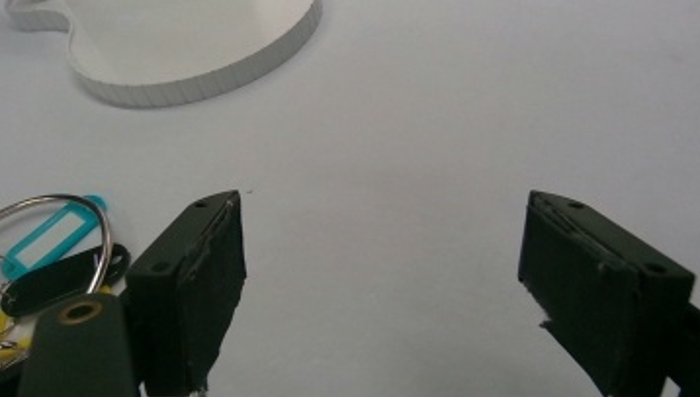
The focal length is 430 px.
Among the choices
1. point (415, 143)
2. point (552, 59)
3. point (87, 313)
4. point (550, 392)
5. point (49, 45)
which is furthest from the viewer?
point (49, 45)

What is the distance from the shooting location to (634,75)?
20.9 cm

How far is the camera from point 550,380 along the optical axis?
133mm

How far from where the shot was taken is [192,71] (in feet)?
0.766

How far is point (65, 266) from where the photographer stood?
173 mm

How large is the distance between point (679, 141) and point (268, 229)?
179 millimetres

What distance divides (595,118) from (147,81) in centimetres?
23.0

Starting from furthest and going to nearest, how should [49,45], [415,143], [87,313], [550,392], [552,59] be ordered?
[49,45], [552,59], [415,143], [550,392], [87,313]

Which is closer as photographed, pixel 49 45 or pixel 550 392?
pixel 550 392

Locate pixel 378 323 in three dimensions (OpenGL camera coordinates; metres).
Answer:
(0.010, -0.044, -0.150)

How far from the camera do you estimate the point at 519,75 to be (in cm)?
21.9

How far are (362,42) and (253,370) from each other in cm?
19.2

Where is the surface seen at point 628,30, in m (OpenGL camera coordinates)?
(0.152, 0.092, -0.231)

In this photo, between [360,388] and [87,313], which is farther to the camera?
[360,388]

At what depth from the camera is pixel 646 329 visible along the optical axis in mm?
65

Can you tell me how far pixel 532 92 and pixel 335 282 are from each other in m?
0.137

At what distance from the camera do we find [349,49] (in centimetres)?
25.1

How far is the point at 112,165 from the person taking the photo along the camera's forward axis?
0.215m

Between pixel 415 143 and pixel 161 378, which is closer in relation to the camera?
pixel 161 378

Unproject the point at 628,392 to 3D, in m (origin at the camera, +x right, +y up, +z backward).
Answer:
(0.044, -0.030, -0.067)

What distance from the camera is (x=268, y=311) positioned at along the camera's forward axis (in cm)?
15.7

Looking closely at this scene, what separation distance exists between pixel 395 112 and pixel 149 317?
0.554ft

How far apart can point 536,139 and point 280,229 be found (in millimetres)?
121
